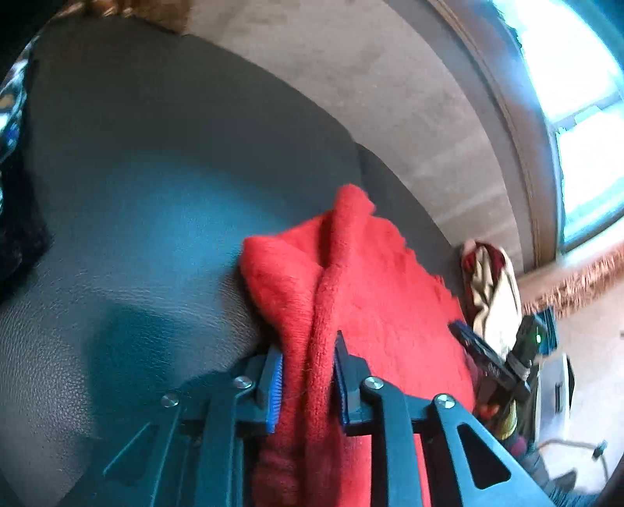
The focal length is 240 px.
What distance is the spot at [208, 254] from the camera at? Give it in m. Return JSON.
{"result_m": 0.123}
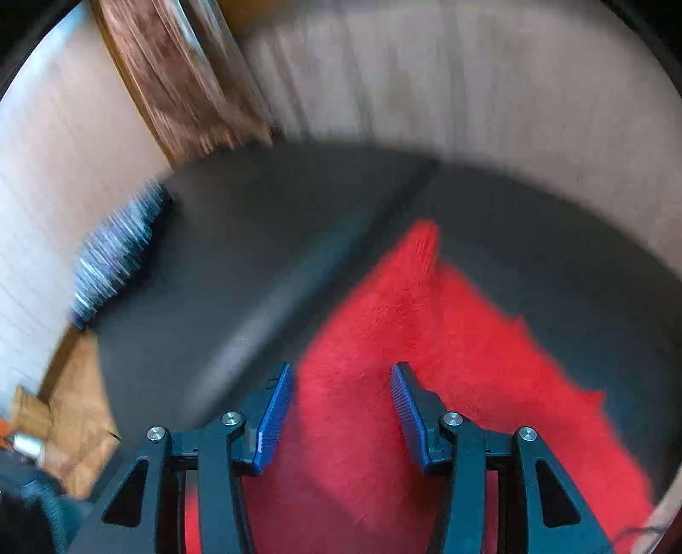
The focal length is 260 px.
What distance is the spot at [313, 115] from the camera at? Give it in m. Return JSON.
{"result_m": 0.461}
